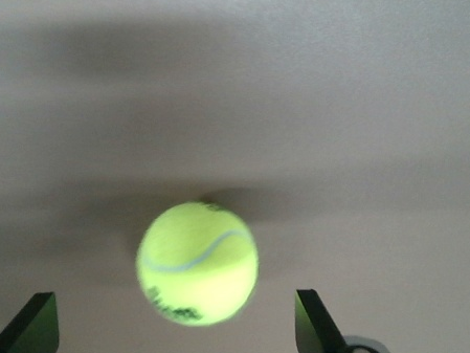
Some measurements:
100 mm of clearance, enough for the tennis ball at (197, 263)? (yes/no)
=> yes
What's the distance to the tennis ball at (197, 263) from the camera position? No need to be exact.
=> 20 cm
